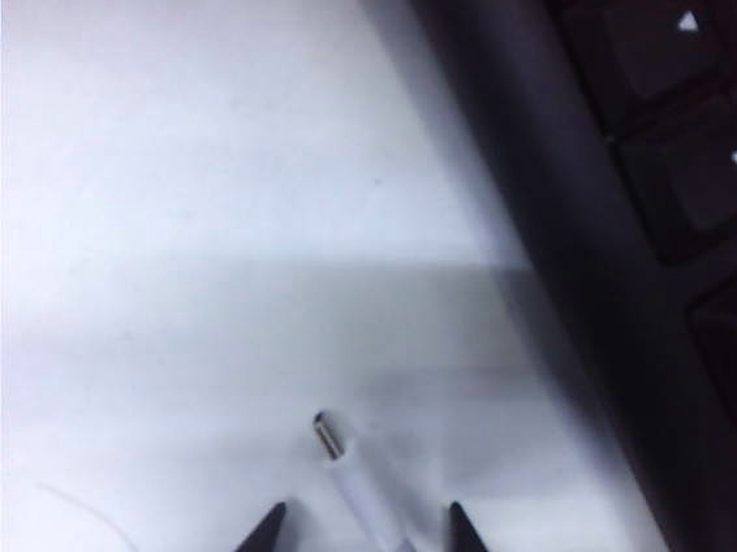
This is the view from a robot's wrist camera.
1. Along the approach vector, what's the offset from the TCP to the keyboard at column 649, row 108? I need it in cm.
around 2.2 centimeters
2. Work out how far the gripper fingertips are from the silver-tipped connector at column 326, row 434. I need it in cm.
around 1.4 centimeters
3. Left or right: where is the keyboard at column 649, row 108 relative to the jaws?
right
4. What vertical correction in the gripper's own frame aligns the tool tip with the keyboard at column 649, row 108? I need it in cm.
up 5.9 centimeters
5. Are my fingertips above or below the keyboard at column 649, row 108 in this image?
below
